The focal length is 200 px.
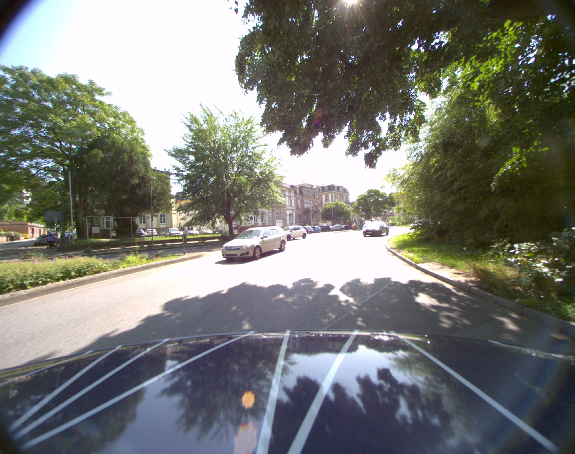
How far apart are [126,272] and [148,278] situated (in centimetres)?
112

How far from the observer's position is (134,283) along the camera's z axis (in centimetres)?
641

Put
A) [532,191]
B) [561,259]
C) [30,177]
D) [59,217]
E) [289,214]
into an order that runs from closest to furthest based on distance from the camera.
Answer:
[561,259]
[532,191]
[59,217]
[30,177]
[289,214]

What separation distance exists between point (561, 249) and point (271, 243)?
892 centimetres

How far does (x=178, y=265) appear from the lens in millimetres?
9335

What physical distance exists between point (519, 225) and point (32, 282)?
45.3ft

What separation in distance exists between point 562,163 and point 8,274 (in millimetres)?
15355

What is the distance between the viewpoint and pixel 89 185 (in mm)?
22658

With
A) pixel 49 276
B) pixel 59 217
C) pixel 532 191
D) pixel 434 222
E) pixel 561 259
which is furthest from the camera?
pixel 59 217

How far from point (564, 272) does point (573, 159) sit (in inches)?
207

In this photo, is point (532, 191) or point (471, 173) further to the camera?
point (471, 173)

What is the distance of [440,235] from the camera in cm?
1044

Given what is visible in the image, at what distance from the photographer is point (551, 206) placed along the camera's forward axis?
6090mm

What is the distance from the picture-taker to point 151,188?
2328cm

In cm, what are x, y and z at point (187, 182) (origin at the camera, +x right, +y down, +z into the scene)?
(-1191, -548, 2380)

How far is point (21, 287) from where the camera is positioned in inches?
198

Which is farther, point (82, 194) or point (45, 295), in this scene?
point (82, 194)

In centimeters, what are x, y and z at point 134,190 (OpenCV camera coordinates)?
(-1748, -444, 2294)

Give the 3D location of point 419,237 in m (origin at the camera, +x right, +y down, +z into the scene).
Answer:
(7.48, 0.47, 11.55)

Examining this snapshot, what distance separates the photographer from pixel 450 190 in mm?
9419

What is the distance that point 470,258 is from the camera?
6.57 meters

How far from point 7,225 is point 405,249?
81.2 meters

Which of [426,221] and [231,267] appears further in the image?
[426,221]
